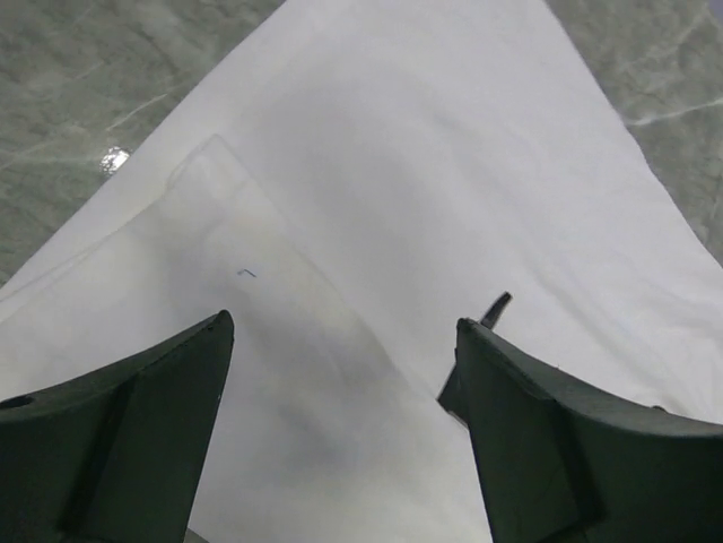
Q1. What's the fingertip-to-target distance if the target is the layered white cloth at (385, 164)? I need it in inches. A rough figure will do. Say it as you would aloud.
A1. Five inches.

